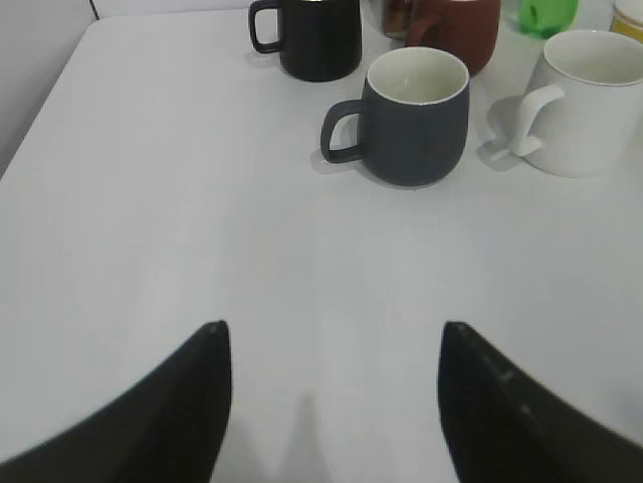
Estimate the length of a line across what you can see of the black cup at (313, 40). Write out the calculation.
True size: about 11.3 cm
Opposite edges: (251, 40), (361, 40)
Size in the image = 361 - 251 = 110 px
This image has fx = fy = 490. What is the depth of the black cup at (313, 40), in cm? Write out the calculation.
Distance = focal length * true size / size in the image = 490 * 11.3 / 110 = 50.3 cm
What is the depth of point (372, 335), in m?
0.32
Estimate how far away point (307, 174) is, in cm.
42.5
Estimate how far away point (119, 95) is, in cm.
52.0
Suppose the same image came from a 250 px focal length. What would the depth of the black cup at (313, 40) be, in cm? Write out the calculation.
Distance = focal length * true size / size in the image = 250 * 11.3 / 110 = 25.7 cm
